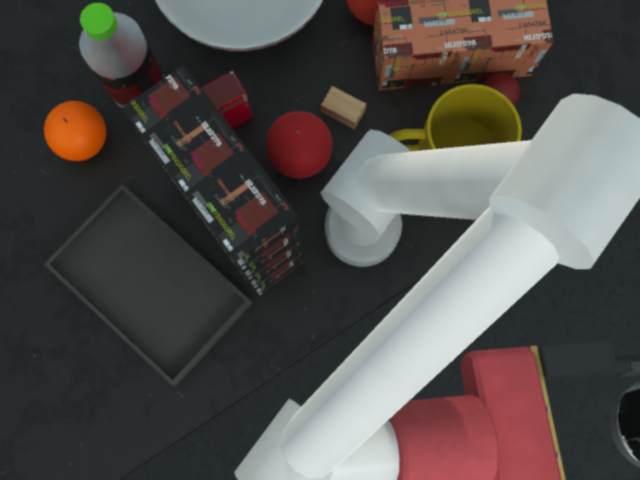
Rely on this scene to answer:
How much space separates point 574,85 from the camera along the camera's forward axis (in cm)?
86.4

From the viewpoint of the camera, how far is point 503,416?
59.4 cm

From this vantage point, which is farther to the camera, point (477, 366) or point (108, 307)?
point (108, 307)

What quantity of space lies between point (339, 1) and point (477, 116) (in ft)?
0.67

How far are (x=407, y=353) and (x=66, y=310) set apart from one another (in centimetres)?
48.0

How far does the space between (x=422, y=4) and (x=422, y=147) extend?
141 millimetres

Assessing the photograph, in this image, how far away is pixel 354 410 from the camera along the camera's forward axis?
1.611 ft

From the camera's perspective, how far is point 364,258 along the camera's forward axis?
79.5cm

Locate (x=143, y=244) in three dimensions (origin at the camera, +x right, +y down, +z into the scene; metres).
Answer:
(-0.184, 0.005, 0.830)

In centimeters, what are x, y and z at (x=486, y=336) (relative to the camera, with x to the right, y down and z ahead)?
(31.5, 18.3, 150.7)

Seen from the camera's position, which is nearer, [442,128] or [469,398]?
[469,398]

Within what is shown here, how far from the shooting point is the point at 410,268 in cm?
82.7

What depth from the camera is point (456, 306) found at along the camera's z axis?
1.408 ft

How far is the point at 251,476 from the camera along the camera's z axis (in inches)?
21.28

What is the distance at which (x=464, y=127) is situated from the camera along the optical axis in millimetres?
852

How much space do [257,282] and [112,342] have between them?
17.9 cm

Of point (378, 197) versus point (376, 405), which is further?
point (378, 197)

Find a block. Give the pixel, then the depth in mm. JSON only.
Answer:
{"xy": [343, 107], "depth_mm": 838}
